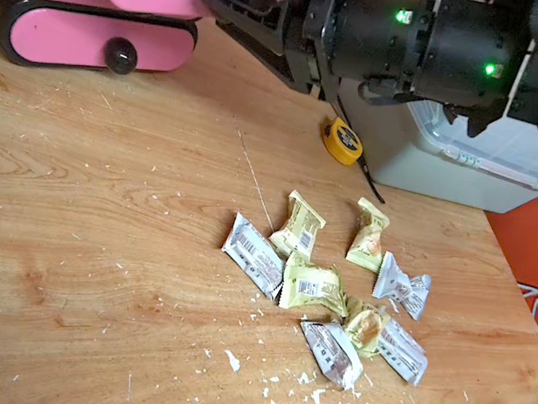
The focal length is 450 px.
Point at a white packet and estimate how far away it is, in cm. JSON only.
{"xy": [395, 285], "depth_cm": 52.5}
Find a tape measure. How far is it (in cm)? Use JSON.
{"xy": [342, 142], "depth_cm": 62.0}
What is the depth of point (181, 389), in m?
0.339
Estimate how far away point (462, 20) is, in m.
0.257
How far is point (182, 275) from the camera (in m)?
0.390
